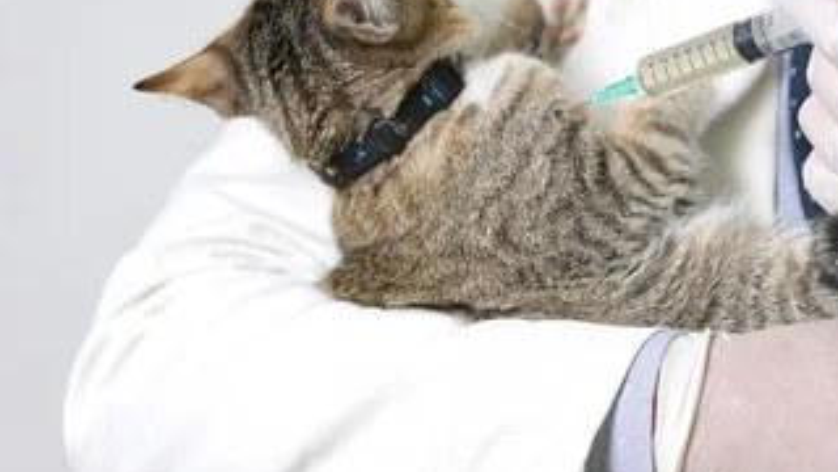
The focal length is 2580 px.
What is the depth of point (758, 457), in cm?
87.4
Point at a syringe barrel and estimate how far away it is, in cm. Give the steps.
Pixel: (697, 61)
Endpoints: (640, 82), (752, 40)
Size in the image = √((752 − 640)² + (82 − 40)²) = 120 px
Real size ≈ 4.3 cm
Distance from the camera = focal length × real size ÷ size in the image = 2580 × 4.3 ÷ 120 = 92.5 cm
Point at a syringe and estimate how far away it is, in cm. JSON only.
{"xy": [779, 30], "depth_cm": 92.3}
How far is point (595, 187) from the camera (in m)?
0.973
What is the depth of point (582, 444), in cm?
88.8
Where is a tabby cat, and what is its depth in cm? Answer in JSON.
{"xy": [616, 226], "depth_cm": 96.5}
